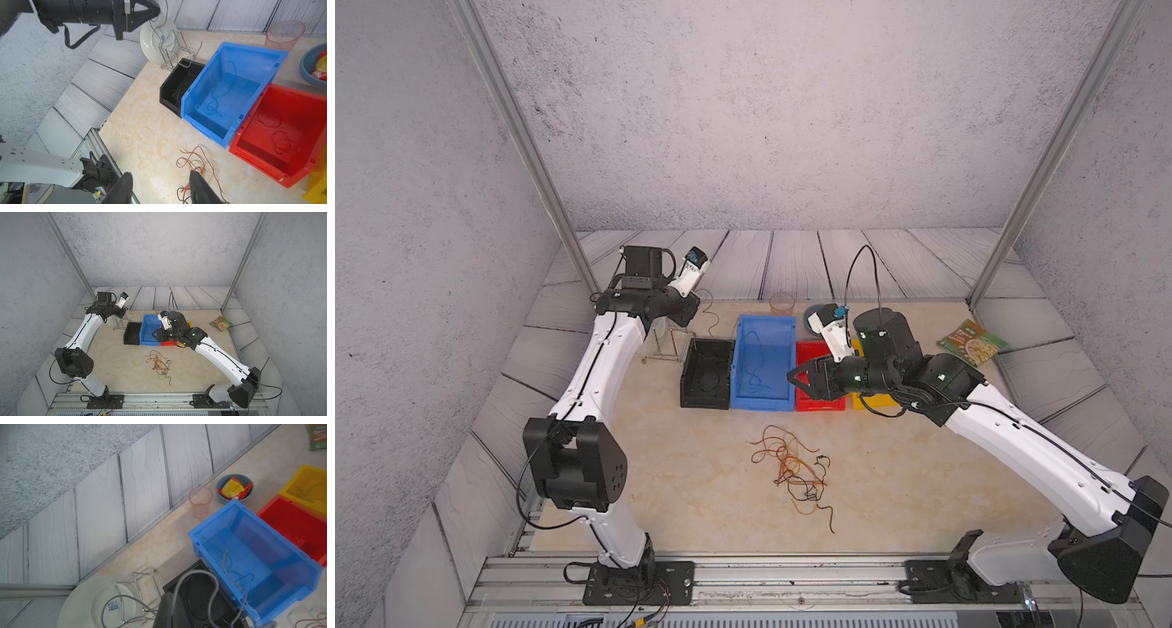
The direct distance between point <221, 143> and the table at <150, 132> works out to 11 in.
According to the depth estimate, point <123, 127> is 22 in from the camera.
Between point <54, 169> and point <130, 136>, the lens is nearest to point <54, 169>.
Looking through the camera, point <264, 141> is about 12 in away.
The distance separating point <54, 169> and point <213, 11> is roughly 29 in.
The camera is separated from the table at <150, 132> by 19 in.
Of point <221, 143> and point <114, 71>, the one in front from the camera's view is point <221, 143>.
